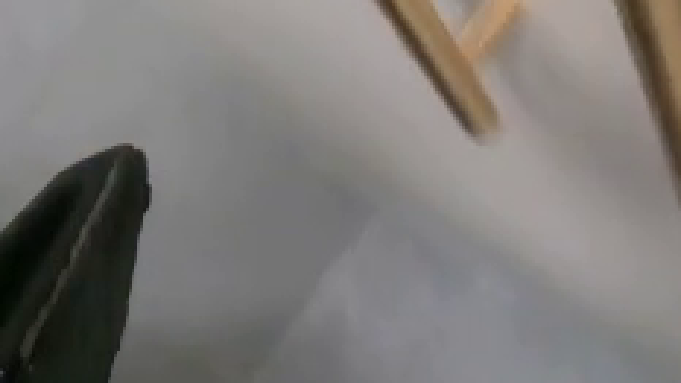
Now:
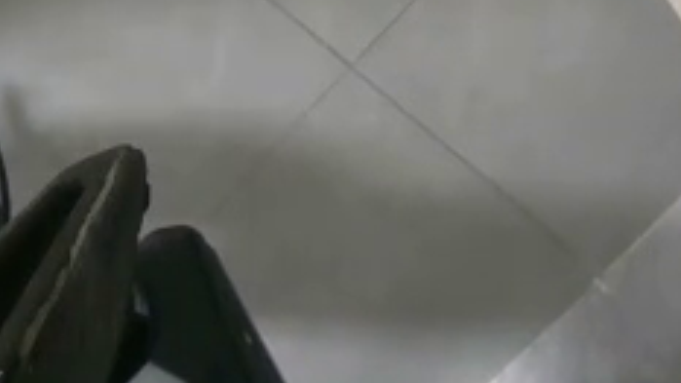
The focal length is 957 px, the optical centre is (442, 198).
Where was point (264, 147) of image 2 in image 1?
out of view
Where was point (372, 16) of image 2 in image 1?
out of view
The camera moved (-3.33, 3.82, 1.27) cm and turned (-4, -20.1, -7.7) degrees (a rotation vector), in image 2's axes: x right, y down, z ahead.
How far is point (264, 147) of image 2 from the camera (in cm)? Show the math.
Same point in image 1: out of view, so can't triangulate
Depth by eye ≈ 73.2 cm
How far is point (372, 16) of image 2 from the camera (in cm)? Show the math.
Same point in image 1: out of view, so can't triangulate
Depth by eye ≈ 69.1 cm
